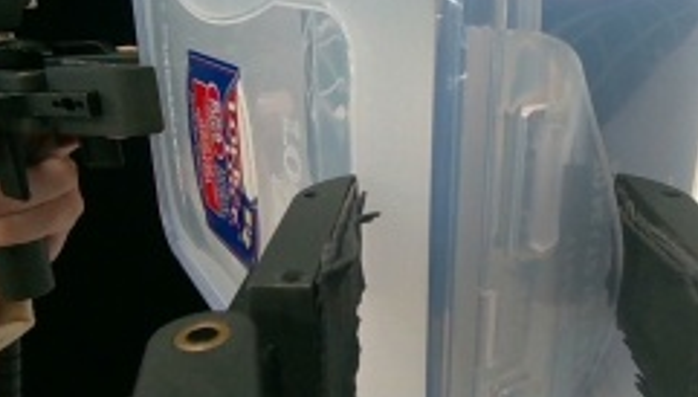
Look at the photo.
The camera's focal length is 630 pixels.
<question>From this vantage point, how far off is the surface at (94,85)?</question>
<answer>Looks like 22.7 cm.</answer>
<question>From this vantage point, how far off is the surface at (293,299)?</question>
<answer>Looks like 7.1 cm.</answer>
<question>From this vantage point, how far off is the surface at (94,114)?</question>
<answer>Looks like 22.9 cm.</answer>
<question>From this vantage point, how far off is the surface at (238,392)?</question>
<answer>Looks like 5.8 cm.</answer>
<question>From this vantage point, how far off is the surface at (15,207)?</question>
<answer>Looks like 27.9 cm.</answer>
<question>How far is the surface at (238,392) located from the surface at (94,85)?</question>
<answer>About 19.4 cm.</answer>
